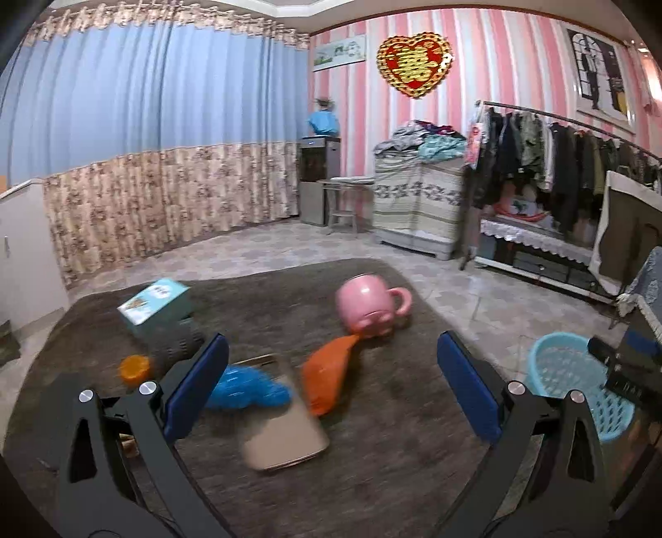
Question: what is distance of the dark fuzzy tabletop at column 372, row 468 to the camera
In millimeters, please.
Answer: About 170 mm.

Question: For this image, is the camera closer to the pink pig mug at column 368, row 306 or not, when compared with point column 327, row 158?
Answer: Yes.

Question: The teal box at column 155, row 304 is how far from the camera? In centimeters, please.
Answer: About 31.6 cm.

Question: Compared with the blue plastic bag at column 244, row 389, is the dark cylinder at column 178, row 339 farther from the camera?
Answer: Yes.

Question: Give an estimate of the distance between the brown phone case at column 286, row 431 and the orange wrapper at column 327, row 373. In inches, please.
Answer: About 2.9 in.

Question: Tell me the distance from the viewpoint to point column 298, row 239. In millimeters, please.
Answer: About 2395 mm.

